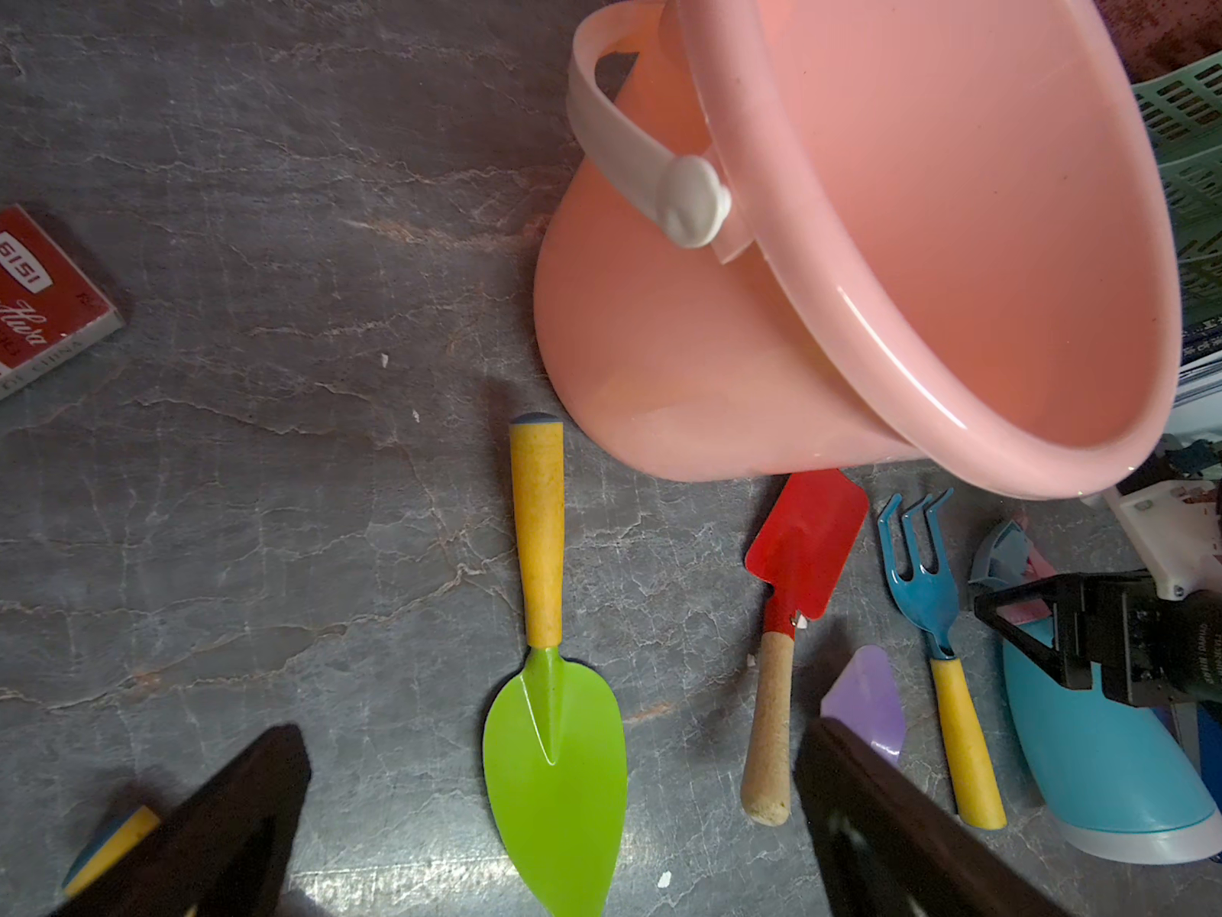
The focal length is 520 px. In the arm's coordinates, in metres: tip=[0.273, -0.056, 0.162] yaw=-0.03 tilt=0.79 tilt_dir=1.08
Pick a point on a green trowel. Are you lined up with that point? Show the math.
Green trowel: at (539, 555)
Going straight down, the gripper lands at: (412, 647)
Error right in the picture ≈ 0.051 m
Error up in the picture ≈ 0.038 m
Picture right, in the arm's axes = (cos(yaw), sin(yaw)) = (cos(-0.03), sin(-0.03)) = (1.000, -0.030)
Picture up, in the arm's axes = (-sin(yaw), cos(yaw)) = (0.030, 1.000)
Move = error right · picture right + error up · picture up = 0.051 · (1.000, -0.030) + 0.038 · (0.030, 1.000) = (0.052, 0.036) m
New position = tip + move = (0.273, -0.056) + (0.052, 0.036) = (0.325, -0.020) m
Length of the move = √(0.052² + 0.036²) = 0.063 m
Lined up (within 0.02 m)? 0.063 ≥ 0.02, so no
